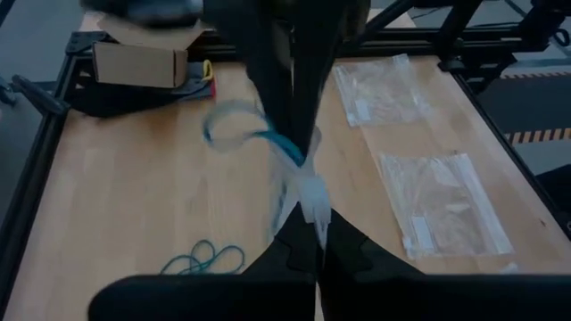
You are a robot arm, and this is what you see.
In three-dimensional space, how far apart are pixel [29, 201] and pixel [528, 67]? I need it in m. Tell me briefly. Best guess: 2.550 metres.
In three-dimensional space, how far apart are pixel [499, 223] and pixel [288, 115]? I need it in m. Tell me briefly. Best guess: 0.432 metres.
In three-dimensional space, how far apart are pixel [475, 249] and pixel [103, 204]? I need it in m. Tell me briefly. Best guess: 0.502 metres.
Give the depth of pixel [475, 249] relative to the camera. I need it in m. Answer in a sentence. The depth is 0.391 metres.
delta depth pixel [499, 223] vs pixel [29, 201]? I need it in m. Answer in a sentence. My estimate is 0.055 metres.
